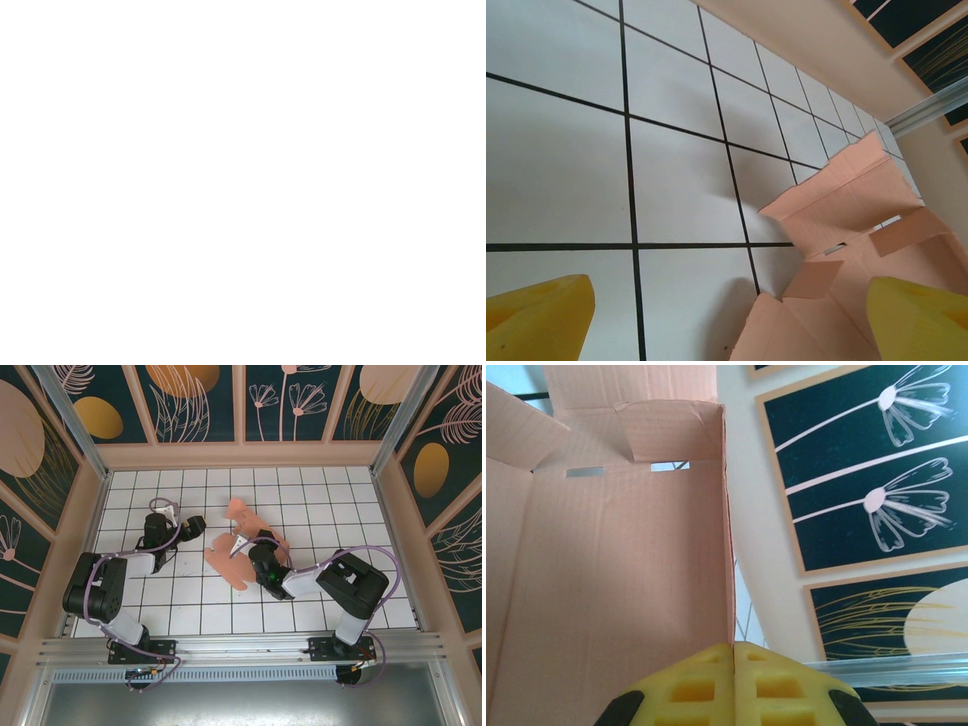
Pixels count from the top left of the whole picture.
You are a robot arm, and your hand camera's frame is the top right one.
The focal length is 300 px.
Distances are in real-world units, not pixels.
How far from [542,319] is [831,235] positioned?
207 mm

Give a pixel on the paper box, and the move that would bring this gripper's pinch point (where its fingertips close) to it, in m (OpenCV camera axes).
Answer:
(847,218), offset (0.092, -0.007, 0.132)

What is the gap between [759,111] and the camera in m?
0.353

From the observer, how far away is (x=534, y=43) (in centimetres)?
19.7

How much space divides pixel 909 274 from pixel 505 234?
27.3 cm

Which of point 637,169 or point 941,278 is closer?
point 637,169

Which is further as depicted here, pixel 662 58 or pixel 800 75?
pixel 800 75

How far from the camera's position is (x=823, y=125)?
0.465 metres

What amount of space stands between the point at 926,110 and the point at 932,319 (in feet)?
2.714

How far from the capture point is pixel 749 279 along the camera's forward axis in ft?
0.768

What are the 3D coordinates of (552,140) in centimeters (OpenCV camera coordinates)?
(-10.4, -2.5, 17.8)

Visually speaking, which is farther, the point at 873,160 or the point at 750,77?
the point at 750,77

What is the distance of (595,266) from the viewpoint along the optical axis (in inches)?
6.48

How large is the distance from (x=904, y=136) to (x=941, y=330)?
2.752ft

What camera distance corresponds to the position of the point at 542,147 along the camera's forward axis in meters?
0.172

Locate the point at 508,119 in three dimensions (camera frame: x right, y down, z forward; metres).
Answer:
(-0.123, -0.035, 0.166)

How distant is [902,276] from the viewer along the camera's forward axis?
0.235 metres

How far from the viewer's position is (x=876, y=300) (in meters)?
0.089
